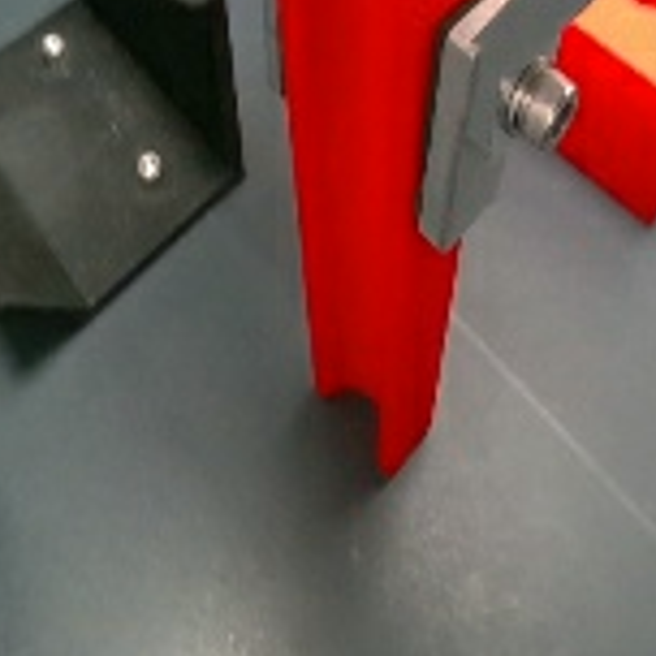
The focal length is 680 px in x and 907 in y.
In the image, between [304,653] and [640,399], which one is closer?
[304,653]

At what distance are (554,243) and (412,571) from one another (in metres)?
0.119

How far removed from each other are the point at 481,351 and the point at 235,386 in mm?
92

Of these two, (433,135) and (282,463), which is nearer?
(433,135)

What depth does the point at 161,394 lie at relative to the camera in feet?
0.812

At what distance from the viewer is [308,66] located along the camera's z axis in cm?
14.9

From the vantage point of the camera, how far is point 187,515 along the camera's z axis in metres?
0.231

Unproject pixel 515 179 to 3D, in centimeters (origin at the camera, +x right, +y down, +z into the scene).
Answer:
(8.1, -4.8, 28.8)

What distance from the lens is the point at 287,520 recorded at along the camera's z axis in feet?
0.756

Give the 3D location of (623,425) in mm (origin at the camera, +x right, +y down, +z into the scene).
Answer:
(106, 26, 244)

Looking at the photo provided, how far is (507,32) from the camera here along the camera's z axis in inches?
4.41

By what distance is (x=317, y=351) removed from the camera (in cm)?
22.4

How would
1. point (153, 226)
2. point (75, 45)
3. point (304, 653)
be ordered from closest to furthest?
1. point (304, 653)
2. point (153, 226)
3. point (75, 45)

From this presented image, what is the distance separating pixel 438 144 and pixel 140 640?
6.06 inches

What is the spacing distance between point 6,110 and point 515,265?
0.733 ft

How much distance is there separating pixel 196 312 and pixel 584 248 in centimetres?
15.7

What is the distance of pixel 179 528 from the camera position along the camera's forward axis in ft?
0.751

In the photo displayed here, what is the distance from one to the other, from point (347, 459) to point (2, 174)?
168 mm

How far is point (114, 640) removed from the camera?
0.215m

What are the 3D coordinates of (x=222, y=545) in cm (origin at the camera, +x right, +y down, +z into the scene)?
(-3.5, 5.4, 22.7)

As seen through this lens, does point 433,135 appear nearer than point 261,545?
Yes

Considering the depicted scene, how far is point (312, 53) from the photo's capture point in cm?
14.7

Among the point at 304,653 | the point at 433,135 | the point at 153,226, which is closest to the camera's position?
the point at 433,135
